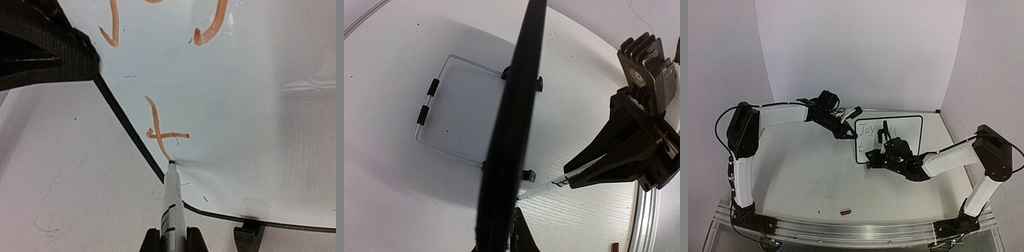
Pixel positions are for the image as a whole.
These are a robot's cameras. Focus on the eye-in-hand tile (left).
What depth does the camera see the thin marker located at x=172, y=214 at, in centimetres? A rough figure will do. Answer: 10
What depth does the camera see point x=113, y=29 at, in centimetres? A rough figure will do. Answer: 9
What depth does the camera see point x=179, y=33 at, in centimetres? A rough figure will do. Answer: 8
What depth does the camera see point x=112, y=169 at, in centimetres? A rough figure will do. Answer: 27
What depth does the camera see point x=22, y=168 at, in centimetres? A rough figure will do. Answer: 37
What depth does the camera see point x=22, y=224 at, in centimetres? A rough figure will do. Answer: 31
